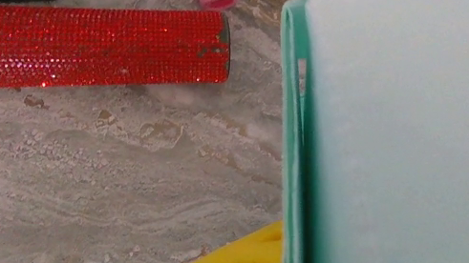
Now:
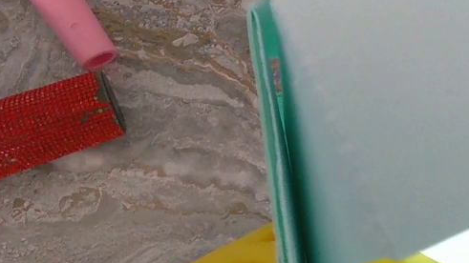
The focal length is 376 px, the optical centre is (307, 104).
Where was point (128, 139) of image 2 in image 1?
[221, 88]
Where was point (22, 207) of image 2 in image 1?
[107, 120]
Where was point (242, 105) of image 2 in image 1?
hidden
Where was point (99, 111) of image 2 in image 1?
[217, 50]
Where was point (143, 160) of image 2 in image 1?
[229, 114]
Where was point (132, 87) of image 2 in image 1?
[238, 39]
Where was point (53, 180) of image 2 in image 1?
[142, 104]
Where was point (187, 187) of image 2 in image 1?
[263, 154]
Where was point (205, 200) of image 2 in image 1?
[277, 173]
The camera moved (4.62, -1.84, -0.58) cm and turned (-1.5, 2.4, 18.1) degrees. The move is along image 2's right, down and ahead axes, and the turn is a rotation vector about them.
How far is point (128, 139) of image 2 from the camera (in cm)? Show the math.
Same point in image 1: (221, 88)
Lens distortion: small
With the camera's turn undone = (221, 88) rotated by (1.5, -2.4, -18.1) degrees = (202, 108)
Shift in x = 202 - 128 = 74 px
Pixels from centre = 202 - 307 = -105 px
Depth = (focal length * move right - pixels from centre * move ahead) / shift = (376 * 4.62 - (-105) * (-0.58)) / 74 = (1737.12 - 60.9) / 74 = 1676.22 / 74 = 22.7 cm
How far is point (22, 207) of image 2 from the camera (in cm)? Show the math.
Same point in image 1: (107, 120)
Lens distortion: small
With the camera's turn undone = (107, 120) rotated by (1.5, -2.4, -18.1) degrees = (101, 176)
Shift in x = 101 - 22 = 79 px
Pixels from centre = 101 - 307 = -206 px
Depth = (focal length * move right - pixels from centre * move ahead) / shift = (376 * 4.62 - (-206) * (-0.58)) / 79 = (1737.12 - 119.48) / 79 = 1617.64 / 79 = 20.5 cm
